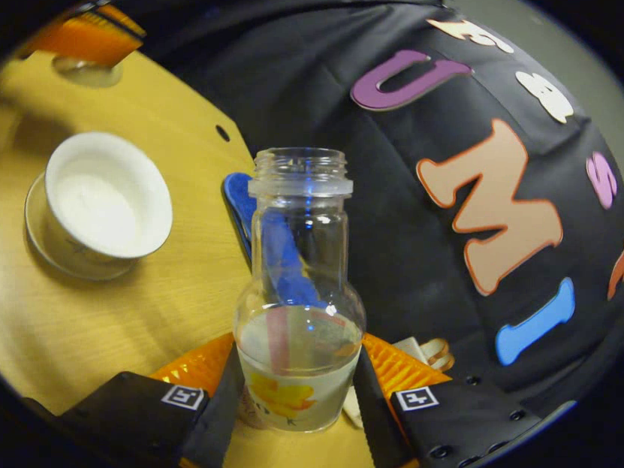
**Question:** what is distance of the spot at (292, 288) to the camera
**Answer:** Around 9.5 centimeters

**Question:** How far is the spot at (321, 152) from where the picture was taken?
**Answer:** Around 8.9 centimeters

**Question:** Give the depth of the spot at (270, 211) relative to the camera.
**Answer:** Around 9.1 centimeters

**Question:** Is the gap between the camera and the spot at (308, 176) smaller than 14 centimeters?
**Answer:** Yes

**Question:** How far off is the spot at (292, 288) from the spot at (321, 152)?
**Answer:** Around 6.2 centimeters

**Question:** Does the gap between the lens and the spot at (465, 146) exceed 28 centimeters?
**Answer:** Yes

